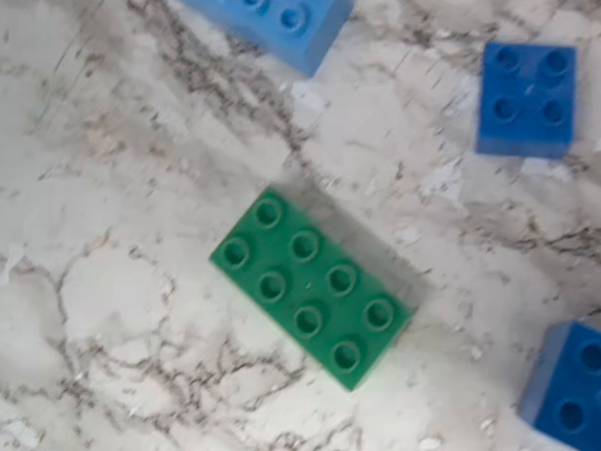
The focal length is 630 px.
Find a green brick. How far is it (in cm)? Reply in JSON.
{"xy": [336, 310], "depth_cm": 20.5}
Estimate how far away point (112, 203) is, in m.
0.235
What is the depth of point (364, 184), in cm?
23.1
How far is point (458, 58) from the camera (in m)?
0.236
